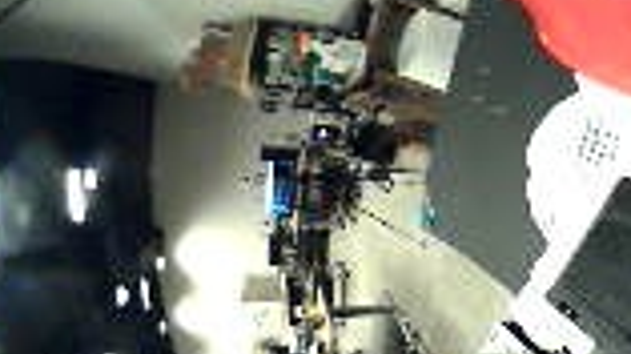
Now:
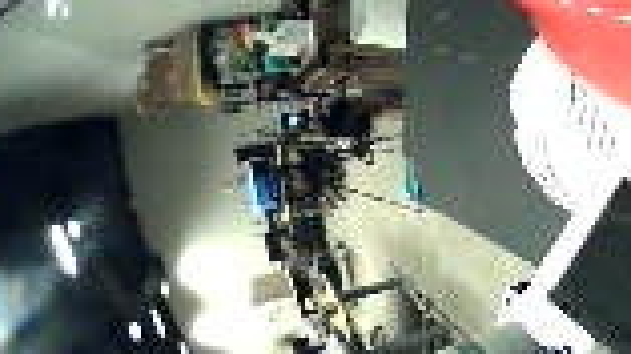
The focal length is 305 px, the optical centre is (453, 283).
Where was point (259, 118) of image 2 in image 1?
[292, 124]
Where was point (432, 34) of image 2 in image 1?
[471, 84]
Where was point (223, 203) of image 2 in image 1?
[236, 196]
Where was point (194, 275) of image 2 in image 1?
[191, 258]
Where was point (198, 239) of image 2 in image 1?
[204, 224]
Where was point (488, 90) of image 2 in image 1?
[511, 145]
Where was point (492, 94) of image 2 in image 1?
[514, 149]
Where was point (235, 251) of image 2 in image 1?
[236, 245]
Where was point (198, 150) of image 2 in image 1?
[227, 140]
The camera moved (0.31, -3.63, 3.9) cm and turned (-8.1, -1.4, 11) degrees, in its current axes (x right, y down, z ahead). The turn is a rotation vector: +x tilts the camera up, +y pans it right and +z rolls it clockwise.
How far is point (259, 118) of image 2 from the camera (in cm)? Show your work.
Same point in image 1: (292, 124)
Lens distortion: too large to triangulate
Depth by eye ≈ 403.7 cm
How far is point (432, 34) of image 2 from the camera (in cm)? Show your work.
Same point in image 1: (471, 84)
Lens distortion: too large to triangulate
Depth by eye ≈ 47.1 cm
